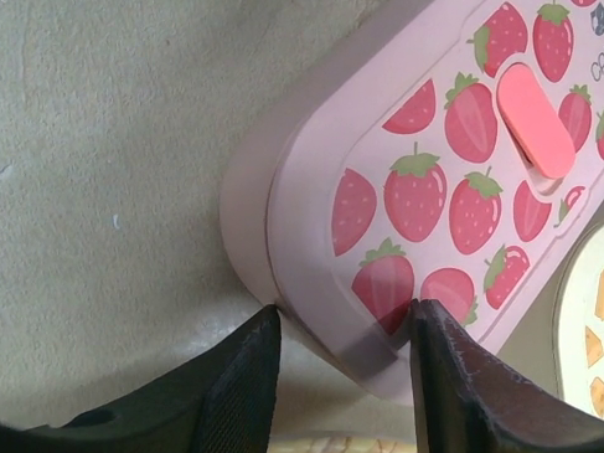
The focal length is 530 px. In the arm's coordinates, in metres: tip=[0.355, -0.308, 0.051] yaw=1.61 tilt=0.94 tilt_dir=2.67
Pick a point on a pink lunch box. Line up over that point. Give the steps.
Pink lunch box: at (422, 173)
Going straight down, the gripper lands at: (352, 308)
Error right in the picture: about 0.014 m
Error up in the picture: about 0.037 m
Picture right, in the arm's axes = (cos(yaw), sin(yaw)) = (cos(1.61), sin(1.61)) = (-0.039, 0.999)
Picture up, in the arm's axes = (-sin(yaw), cos(yaw)) = (-0.999, -0.039)
Move = error right * picture right + error up * picture up = 0.014 * (-0.039, 0.999) + 0.037 * (-0.999, -0.039) = (-0.038, 0.013) m
Goal = tip + move = (0.355, -0.308) + (-0.038, 0.013) = (0.317, -0.295) m
Length of the move = sqrt((-0.038)^2 + 0.013^2) = 0.040 m
Lined up before moving (within 0.02 m)? 0.040 >= 0.02, so no
